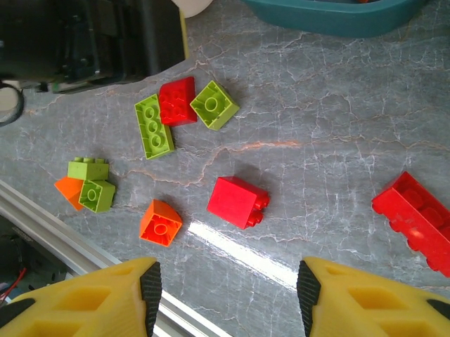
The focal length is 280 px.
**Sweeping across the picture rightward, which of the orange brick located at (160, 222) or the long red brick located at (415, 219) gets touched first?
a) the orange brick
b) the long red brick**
a

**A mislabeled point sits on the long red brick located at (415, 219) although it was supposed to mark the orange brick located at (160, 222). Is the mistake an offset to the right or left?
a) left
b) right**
b

